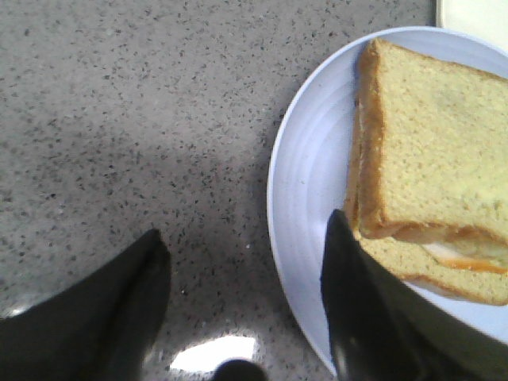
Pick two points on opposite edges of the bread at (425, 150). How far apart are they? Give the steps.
True span ~ 13.0 cm
Endpoints: (425, 56), (425, 284)
Span in pixels = 284 - 56 = 228 px
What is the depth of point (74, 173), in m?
0.21
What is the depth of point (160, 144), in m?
0.22
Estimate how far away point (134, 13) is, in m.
0.24
